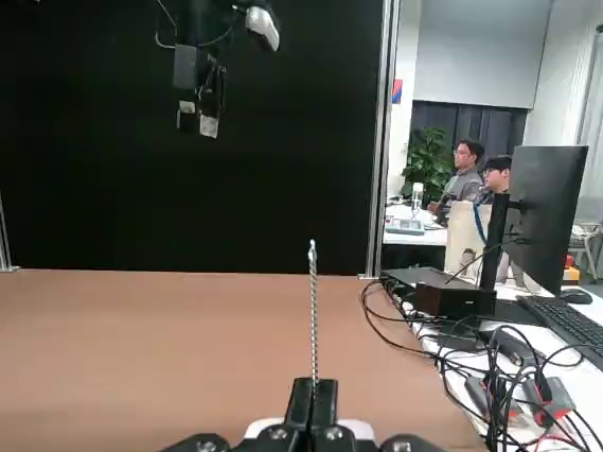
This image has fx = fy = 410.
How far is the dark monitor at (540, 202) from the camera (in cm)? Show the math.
Physical size ≈ 30.8 cm
Opposite edges: (526, 273), (551, 147)
Size in pixels = √((551 − 526)² + (273 − 147)²) = 128 px
Distance = focal length × physical size / size in pixels = 410 × 30.8 / 128 = 98.7 cm
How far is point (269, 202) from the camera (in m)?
1.285
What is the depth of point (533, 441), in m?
0.595
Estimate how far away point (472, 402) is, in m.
0.699
